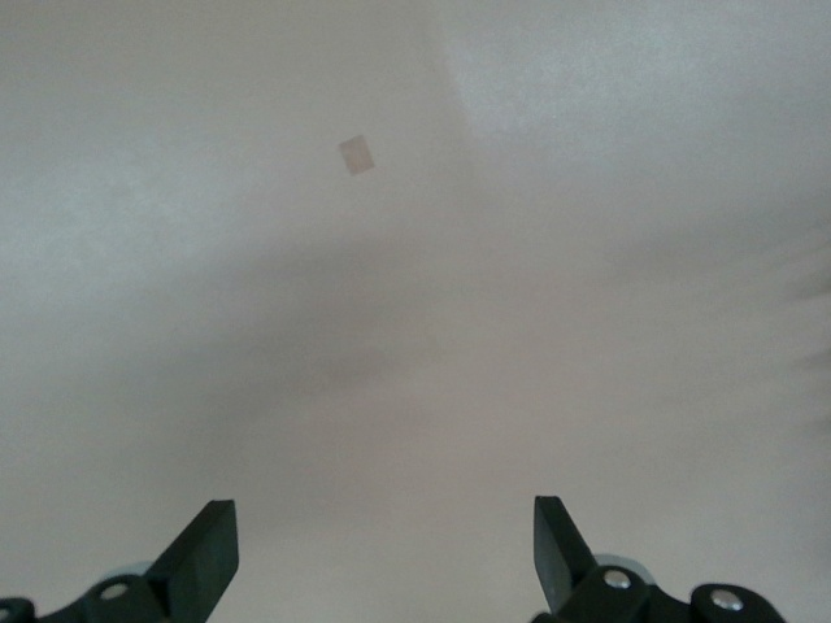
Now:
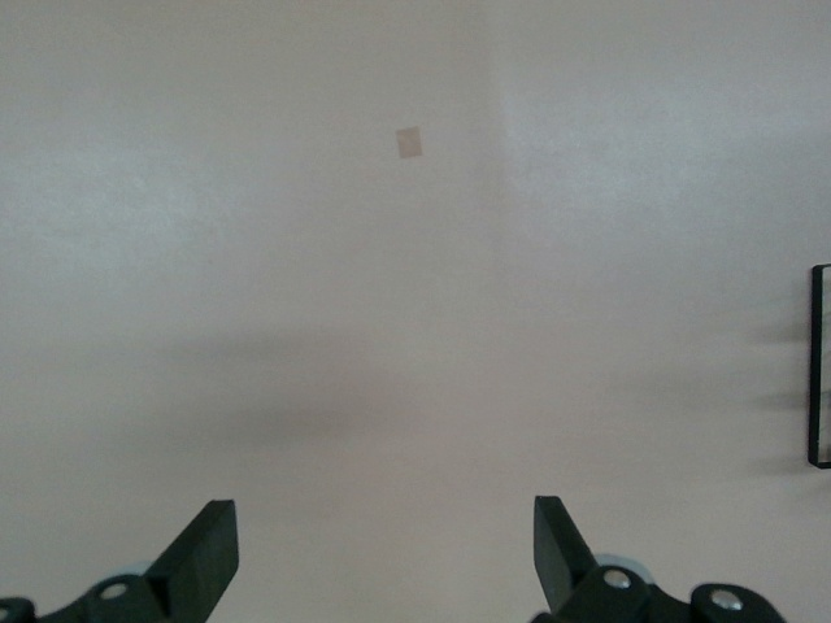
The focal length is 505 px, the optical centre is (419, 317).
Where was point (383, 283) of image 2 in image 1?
[364, 315]
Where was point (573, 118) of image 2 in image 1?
[542, 86]
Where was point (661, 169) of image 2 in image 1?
[657, 124]
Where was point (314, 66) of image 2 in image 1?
[228, 89]
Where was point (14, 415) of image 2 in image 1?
[32, 511]
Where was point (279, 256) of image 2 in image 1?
[247, 308]
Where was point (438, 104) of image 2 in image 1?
[380, 103]
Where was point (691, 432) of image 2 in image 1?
[729, 406]
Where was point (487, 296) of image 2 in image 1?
[481, 307]
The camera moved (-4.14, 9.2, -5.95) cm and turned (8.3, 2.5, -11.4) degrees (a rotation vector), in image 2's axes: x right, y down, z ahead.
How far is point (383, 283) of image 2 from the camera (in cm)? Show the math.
In image 1: (364, 315)
Lens distortion: small
With the camera's turn undone = (364, 315) rotated by (-8.3, -2.5, 11.4) degrees = (335, 375)
Shift in y = 375 − 283 = 92 px
Pixels from centre = 375 − 317 = 58 px
Depth = (focal length × move down − pixels from centre × move ahead) ÷ shift = (505 × 9.2 − 58 × (-5.95)) ÷ 92 = (4646 − (-345.1)) ÷ 92 = 4991.1 ÷ 92 = 54.3 cm
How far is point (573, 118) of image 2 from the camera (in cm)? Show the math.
In image 1: (542, 86)
Lens distortion: small
With the camera's turn undone = (542, 86) rotated by (-8.3, -2.5, 11.4) degrees = (547, 195)
Shift in y = 195 − 118 = 77 px
Pixels from centre = 195 − 317 = -122 px
Depth = (focal length × move down − pixels from centre × move ahead) ÷ shift = (505 × 9.2 − (-122) × (-5.95)) ÷ 77 = (4646 − 725.9) ÷ 77 = 3920.1 ÷ 77 = 50.9 cm
